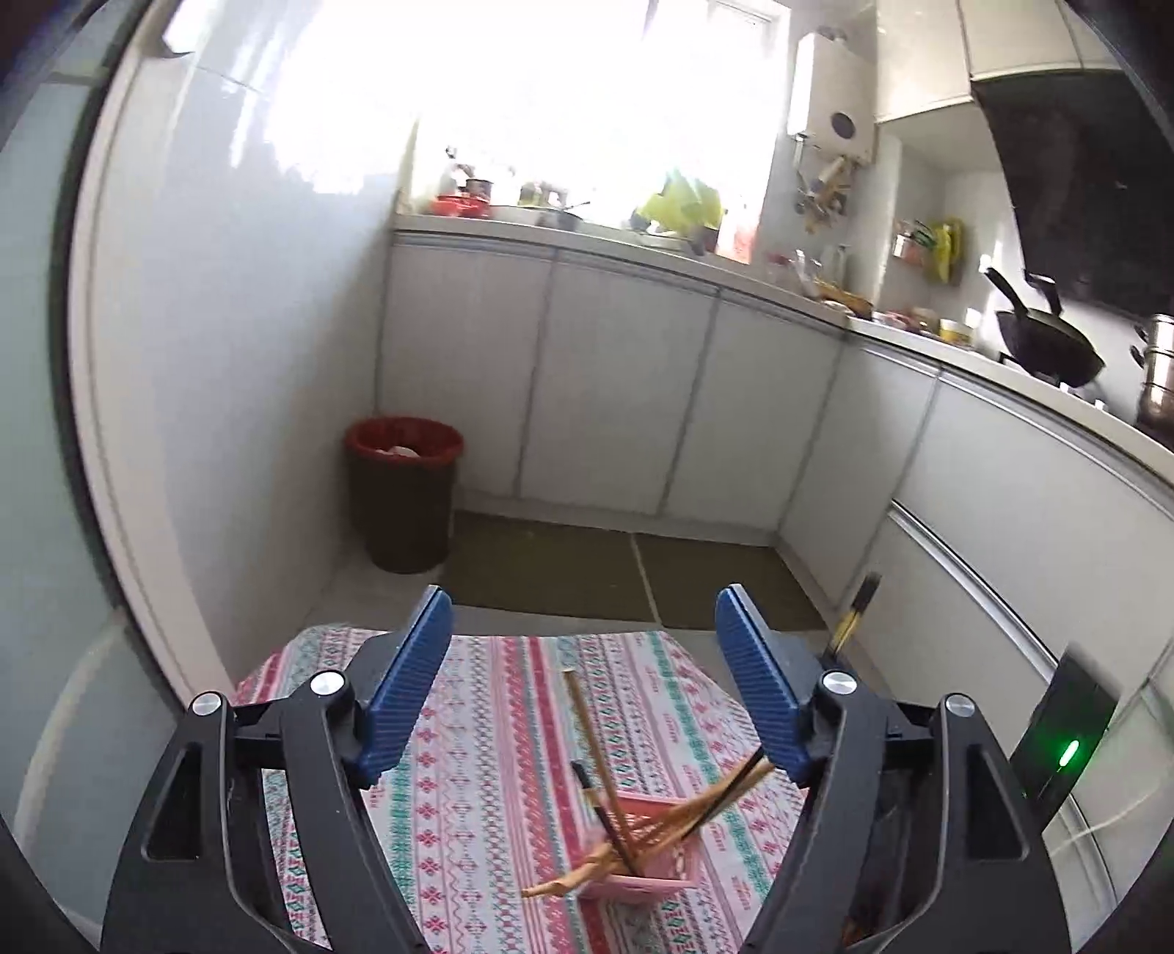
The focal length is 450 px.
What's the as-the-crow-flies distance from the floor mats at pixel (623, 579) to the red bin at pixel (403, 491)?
58.3 centimetres.
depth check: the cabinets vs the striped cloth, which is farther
The cabinets.
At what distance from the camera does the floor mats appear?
113.6 centimetres.
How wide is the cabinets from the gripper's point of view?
40.0 centimetres.
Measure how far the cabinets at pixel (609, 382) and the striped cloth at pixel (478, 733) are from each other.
87.9 centimetres.
